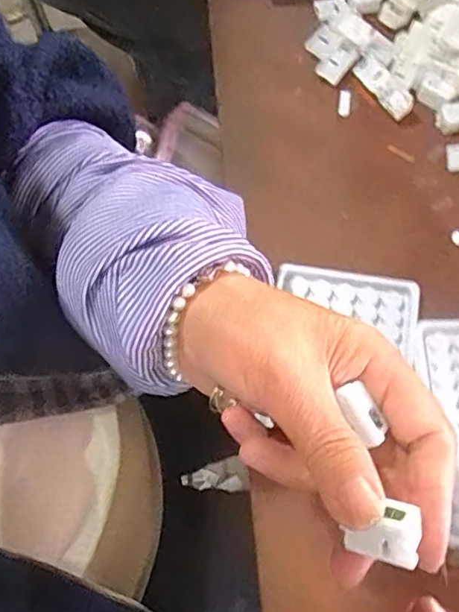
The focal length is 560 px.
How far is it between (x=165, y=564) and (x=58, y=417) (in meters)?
0.258

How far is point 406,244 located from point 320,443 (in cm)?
23.1

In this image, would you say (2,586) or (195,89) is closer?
(2,586)

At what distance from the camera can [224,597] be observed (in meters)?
0.498

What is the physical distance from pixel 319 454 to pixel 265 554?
0.149m

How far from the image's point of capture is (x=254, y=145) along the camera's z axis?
17.15 inches

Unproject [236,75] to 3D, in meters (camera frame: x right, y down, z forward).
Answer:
(0.007, -0.189, 0.465)

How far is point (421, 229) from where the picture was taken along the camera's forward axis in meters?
0.399

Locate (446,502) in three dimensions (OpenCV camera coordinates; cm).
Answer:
(8.1, 7.3, 20.4)

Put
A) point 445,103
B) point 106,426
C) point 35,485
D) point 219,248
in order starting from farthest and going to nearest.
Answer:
point 445,103 → point 106,426 → point 35,485 → point 219,248

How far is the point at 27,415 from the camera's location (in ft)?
0.990

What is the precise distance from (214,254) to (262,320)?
0.127 feet

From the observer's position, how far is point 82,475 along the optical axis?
348 mm

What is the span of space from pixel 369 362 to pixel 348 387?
0.014 m

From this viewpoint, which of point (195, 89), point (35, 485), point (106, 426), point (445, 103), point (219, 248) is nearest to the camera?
point (219, 248)

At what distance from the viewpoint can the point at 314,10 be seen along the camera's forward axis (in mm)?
478

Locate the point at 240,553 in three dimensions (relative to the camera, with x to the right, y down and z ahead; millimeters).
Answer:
(11, 230, 522)

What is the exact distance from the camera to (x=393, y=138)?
426mm

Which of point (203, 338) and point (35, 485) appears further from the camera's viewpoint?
point (35, 485)

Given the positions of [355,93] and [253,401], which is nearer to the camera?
[253,401]

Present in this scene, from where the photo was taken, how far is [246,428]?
0.788 feet

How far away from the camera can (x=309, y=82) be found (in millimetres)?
449

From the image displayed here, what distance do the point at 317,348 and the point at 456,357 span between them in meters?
0.157
